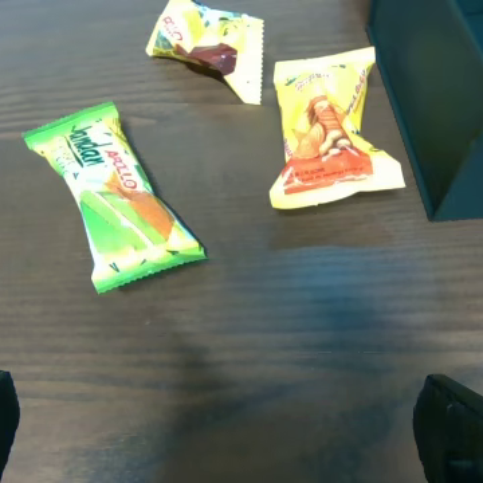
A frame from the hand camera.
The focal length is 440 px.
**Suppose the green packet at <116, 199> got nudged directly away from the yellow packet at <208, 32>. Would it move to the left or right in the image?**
left

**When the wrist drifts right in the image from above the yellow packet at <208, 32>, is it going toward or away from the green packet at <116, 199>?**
away from

